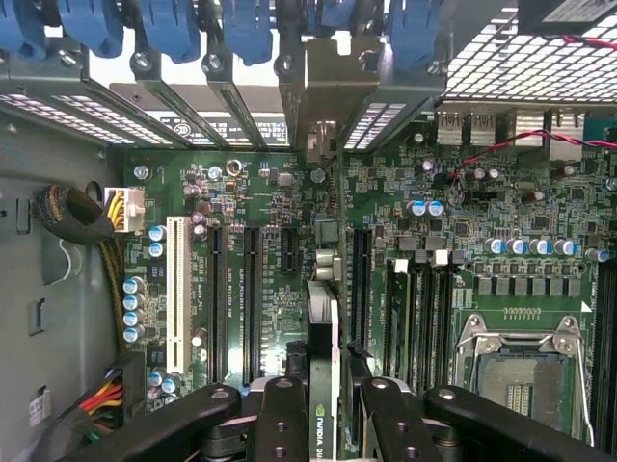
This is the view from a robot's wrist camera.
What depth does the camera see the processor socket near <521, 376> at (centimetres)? about 22.1 centimetres
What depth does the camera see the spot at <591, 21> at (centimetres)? about 8.3 centimetres
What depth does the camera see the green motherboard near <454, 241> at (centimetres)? about 21.8 centimetres
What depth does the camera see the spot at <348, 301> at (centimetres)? about 21.7 centimetres
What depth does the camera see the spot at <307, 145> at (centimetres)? about 19.3 centimetres
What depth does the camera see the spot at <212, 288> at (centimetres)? about 21.7 centimetres
